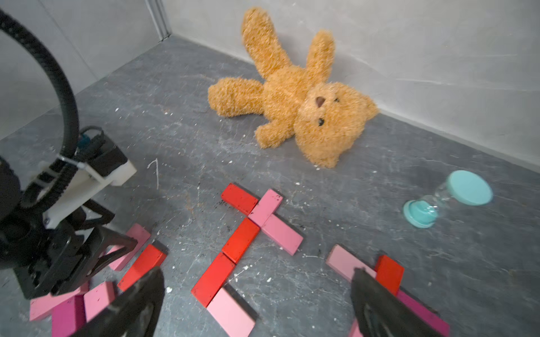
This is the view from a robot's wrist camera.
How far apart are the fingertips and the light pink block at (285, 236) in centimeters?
The light pink block at (285, 236) is located 20.4 cm from the end effector's fingertips.

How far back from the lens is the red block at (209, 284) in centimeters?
The z-distance from the camera to the red block at (209, 284) is 26.0 cm.

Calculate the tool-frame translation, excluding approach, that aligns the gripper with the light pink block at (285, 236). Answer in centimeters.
The in-plane displacement from the gripper axis to the light pink block at (285, 236) amounts to 3.8 cm to the right and 12.9 cm down.

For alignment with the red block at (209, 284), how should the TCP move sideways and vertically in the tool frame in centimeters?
In the wrist camera view, aligning the jaws with the red block at (209, 284) takes a move of 7.2 cm to the left and 16.2 cm down.

